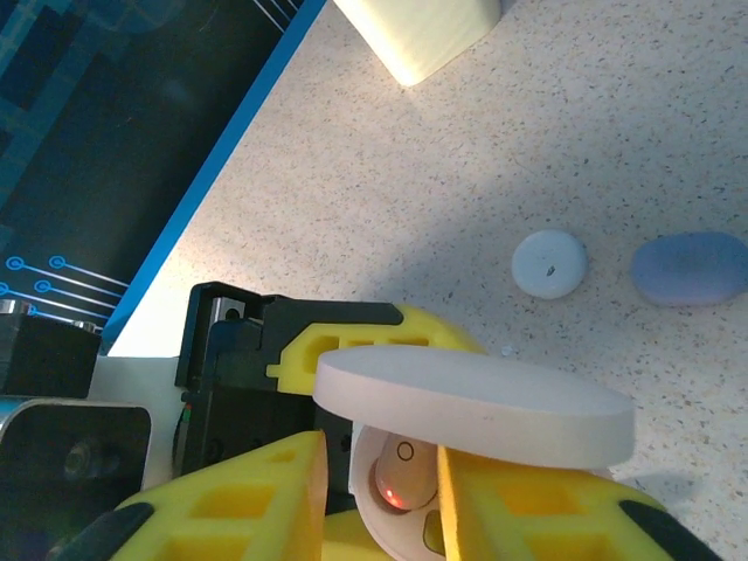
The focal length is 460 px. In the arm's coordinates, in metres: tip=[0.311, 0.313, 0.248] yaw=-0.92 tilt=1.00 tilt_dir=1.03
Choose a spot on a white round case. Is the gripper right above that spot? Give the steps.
White round case: pixel (479, 409)
Going straight down, the gripper lands at: (418, 460)
Offset right in the image ≈ 0.028 m
Offset up in the image ≈ 0.004 m
Image right, in the arm's axes = (cos(yaw), sin(yaw)) = (cos(-0.92), sin(-0.92)) = (0.606, -0.796)
Image up, in the arm's axes = (-sin(yaw), cos(yaw)) = (0.796, 0.606)
Move = offset right · image right + offset up · image up = 0.028 · (0.606, -0.796) + 0.004 · (0.796, 0.606) = (0.020, -0.020) m
Target = tip + move = (0.311, 0.313) + (0.020, -0.020) = (0.331, 0.293) m
Length of the move = √(0.020² + (-0.020)²) = 0.028 m
Lined up (within 0.02 m)? 0.028 ≥ 0.02, so no
